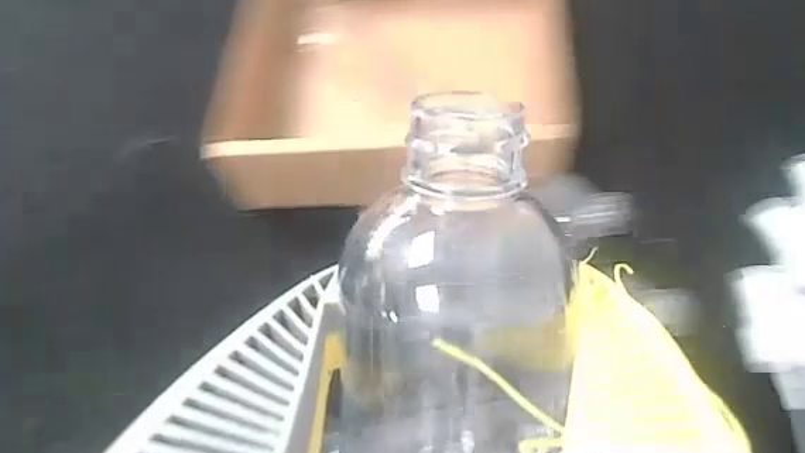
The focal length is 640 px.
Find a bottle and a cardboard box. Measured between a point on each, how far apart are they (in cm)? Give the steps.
Bottle: at (456, 268), depth ≈ 9.9 cm
Cardboard box: at (362, 17), depth ≈ 38.9 cm
Offset in the image plane ≈ 11.3 cm
Depth offset = 38.9 - 9.9 = 29.0 cm
Straight-line distance = sqrt(offset in the image plane^2 + depth offset^2) = sqrt(11.3^2 + 29.0^2) = 31.1 cm
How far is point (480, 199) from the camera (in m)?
0.101
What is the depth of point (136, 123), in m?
0.359
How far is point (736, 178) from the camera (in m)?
0.308
